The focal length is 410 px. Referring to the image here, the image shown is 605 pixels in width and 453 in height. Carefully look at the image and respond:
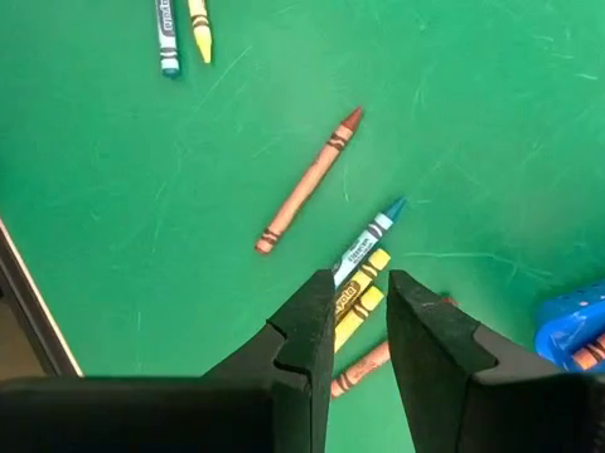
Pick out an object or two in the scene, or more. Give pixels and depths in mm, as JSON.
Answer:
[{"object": "blue crayon", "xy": [368, 233], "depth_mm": 203}, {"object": "brown crayon", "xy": [305, 183], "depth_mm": 210}]

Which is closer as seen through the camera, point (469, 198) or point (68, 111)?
point (469, 198)

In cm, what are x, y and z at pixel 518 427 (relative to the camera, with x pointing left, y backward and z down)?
(-2.6, -4.8, 2.4)

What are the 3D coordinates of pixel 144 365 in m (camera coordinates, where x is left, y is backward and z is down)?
(0.092, -0.247, 0.082)

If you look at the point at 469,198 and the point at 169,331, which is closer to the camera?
the point at 469,198

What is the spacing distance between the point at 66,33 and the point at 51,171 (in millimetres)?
82

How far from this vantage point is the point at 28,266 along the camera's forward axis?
10.34 inches

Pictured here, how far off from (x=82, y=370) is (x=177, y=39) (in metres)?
0.204

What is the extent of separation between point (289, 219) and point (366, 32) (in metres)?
0.103

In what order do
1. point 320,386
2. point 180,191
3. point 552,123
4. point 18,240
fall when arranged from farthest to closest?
point 18,240 → point 180,191 → point 552,123 → point 320,386

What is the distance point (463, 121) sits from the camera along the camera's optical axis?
195mm

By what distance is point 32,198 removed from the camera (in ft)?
0.850

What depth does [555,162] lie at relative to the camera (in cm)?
18.6

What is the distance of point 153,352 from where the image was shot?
9.65 inches

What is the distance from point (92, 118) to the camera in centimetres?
24.5

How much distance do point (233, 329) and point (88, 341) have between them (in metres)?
0.095

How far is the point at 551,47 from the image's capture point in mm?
184

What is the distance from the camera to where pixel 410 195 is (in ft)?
0.668
